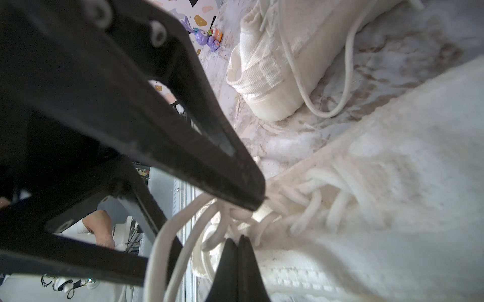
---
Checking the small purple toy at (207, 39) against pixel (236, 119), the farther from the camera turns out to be the small purple toy at (207, 39).
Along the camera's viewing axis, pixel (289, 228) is 9.3 centimeters out.
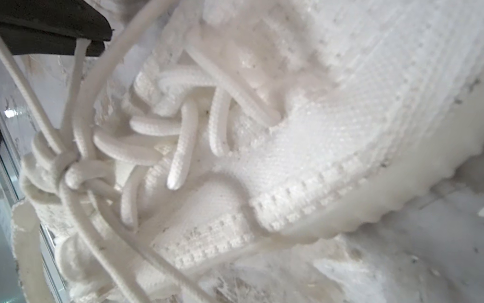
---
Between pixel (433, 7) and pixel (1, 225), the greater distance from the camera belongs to pixel (1, 225).
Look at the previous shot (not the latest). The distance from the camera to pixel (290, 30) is 12.4 centimeters.
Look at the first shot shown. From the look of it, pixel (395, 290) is 7.1 centimeters from the camera.
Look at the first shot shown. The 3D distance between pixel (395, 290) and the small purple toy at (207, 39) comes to 46.4 centimeters.
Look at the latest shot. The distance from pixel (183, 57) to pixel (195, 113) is 1.5 centimeters.
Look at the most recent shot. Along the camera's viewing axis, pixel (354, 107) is 7.4 centimeters out.
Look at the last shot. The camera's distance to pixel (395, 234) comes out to 10.6 centimeters.
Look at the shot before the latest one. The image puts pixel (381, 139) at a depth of 7.7 centimeters.
